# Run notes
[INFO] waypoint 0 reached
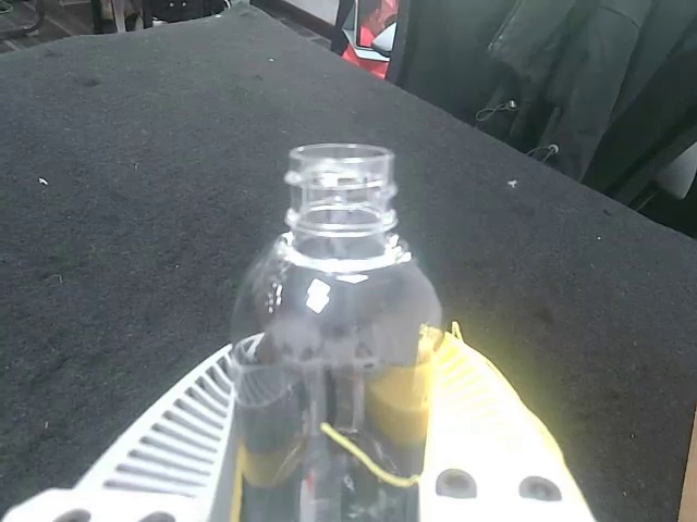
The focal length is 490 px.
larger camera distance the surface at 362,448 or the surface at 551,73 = the surface at 551,73
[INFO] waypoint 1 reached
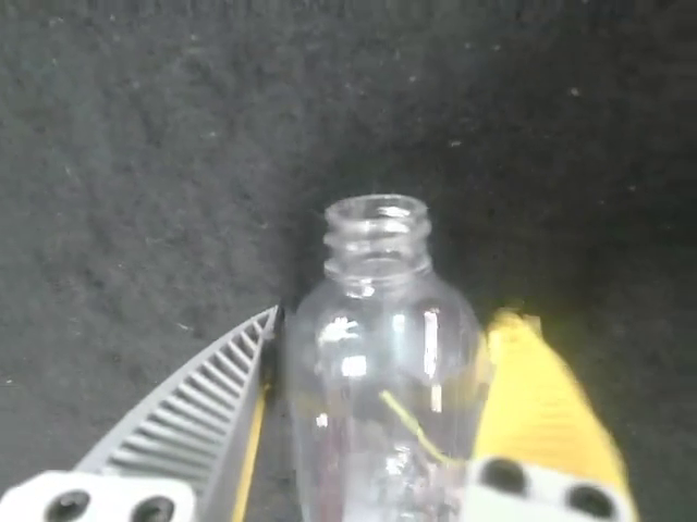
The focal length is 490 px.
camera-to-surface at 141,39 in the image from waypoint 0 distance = 439 mm
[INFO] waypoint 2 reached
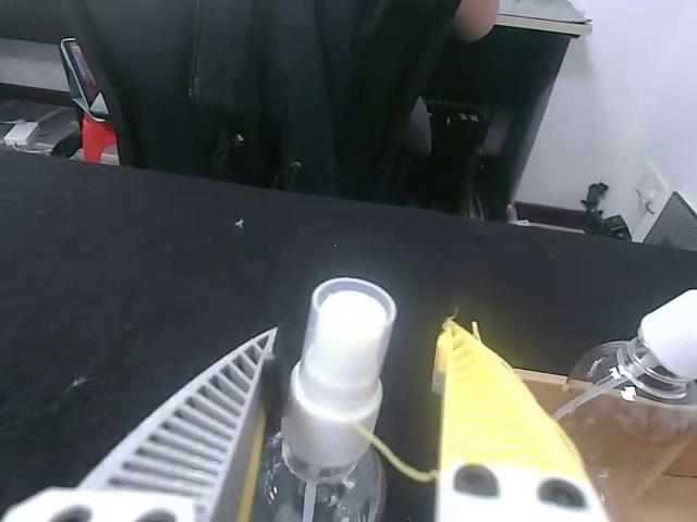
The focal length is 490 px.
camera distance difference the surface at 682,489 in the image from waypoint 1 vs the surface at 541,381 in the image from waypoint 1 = 30 mm
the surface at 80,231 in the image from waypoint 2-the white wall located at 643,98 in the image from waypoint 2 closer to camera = the surface at 80,231 in the image from waypoint 2
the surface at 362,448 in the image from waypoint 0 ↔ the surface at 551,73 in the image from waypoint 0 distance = 582 mm
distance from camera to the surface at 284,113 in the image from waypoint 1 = 114 mm
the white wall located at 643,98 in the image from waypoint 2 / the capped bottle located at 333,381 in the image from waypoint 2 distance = 1738 mm
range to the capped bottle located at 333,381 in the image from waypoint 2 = 107 mm
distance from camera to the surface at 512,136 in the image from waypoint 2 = 1636 mm
